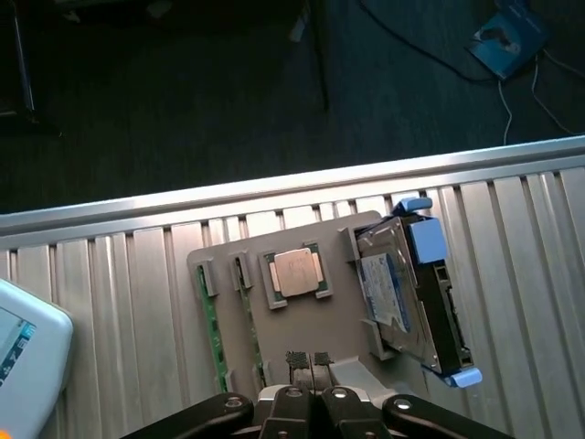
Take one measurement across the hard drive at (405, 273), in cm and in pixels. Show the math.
Actual size ≈ 10.8 cm
Edge pixels: (391, 212), (427, 369)
Size in pixels = √((427 - 391)² + (369 - 212)²) = 161 px
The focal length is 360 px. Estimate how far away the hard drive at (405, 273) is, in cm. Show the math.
Depth = focal length × actual size / size in pixels = 360 × 10.8 / 161 = 24.1 cm
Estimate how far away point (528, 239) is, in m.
0.397
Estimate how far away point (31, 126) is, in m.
1.256
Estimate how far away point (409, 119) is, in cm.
133.8
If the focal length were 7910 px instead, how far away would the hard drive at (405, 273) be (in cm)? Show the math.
Depth = focal length × actual size / size in pixels = 7910 × 10.8 / 161 = 530.6 cm
